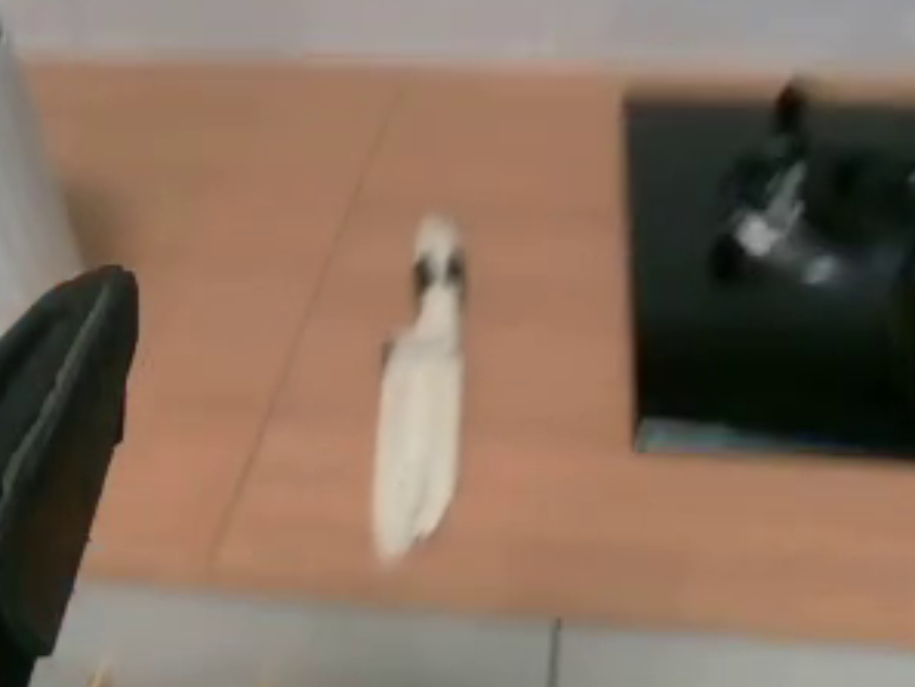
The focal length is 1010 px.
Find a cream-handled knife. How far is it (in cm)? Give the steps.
Location: (420, 426)
Edge pixels: (382, 386), (459, 390)
Apparent span = sqrt((459 - 382)^2 + (390 - 386)^2) = 77 px
Actual span ≈ 4.0 cm
Depth = focal length * actual span / apparent span = 1010 * 4.0 / 77 = 52.5 cm
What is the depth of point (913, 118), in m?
0.735
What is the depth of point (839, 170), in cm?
65.2
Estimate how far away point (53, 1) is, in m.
0.913
